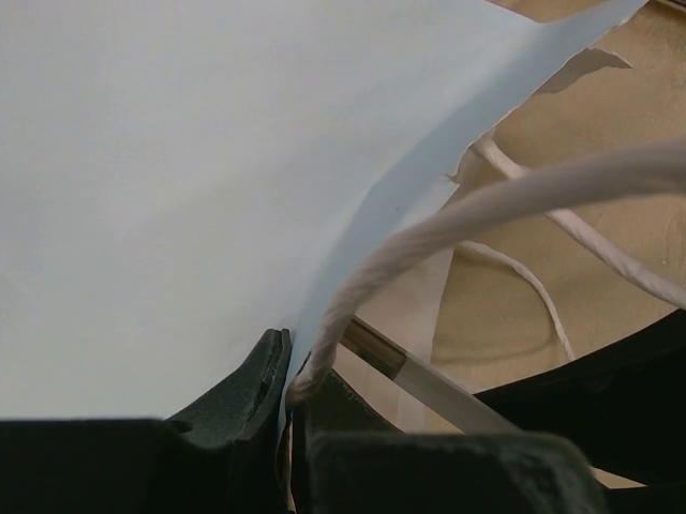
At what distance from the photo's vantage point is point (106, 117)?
0.257 metres

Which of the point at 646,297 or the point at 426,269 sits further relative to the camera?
the point at 646,297

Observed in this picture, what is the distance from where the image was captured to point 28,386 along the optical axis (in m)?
0.247

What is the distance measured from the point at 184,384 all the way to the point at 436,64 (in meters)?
0.237

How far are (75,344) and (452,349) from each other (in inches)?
8.60

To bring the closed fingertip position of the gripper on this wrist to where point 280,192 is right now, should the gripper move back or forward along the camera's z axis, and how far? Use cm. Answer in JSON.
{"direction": "forward", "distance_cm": 12.0}

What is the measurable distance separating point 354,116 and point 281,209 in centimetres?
7.0

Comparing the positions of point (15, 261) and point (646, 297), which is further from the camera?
point (646, 297)

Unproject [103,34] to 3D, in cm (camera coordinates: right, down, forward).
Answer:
(-13.8, -12.8, 25.7)

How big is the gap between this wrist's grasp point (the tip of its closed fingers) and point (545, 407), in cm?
8.4

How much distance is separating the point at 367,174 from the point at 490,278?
0.097 metres

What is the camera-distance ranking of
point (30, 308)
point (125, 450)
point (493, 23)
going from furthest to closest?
1. point (493, 23)
2. point (30, 308)
3. point (125, 450)

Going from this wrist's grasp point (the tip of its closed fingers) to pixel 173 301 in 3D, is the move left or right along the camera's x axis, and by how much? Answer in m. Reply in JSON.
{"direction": "left", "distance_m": 0.082}

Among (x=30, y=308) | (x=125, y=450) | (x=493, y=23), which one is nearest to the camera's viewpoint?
(x=125, y=450)

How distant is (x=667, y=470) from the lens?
14.3 centimetres

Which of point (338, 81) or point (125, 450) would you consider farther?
point (338, 81)

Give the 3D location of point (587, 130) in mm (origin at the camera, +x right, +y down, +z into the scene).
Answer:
(151, -79, 294)

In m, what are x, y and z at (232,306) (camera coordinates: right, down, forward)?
(-0.063, 0.028, 0.259)

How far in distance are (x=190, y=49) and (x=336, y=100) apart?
3.53 inches

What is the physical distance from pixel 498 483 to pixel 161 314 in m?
0.253

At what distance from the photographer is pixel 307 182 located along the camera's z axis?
0.882ft

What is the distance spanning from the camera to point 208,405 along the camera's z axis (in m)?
0.083

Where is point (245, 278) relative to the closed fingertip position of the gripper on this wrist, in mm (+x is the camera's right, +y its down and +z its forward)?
(-40, -13, 114)

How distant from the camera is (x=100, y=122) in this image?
0.257 m

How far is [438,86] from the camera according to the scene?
277 mm

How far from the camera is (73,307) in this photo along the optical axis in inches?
9.98

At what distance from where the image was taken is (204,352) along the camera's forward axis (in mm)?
256
